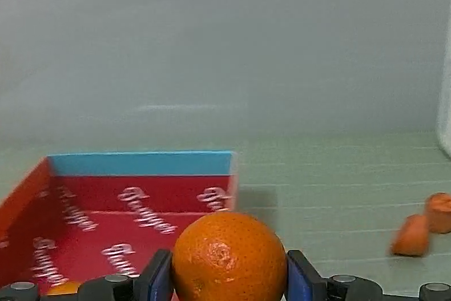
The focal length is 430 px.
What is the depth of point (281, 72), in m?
0.472
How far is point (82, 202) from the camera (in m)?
0.358
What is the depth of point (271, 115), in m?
0.495
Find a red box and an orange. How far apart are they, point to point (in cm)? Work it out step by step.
Red box: at (93, 237), depth ≈ 33.0 cm
Orange: at (228, 270), depth ≈ 12.5 cm
Gap in the image plane ≈ 11.4 cm
Depth gap = 33.0 - 12.5 = 20.5 cm
Total distance = sqrt(gap in the image plane^2 + depth gap^2) = sqrt(11.4^2 + 20.5^2) = 23.5 cm
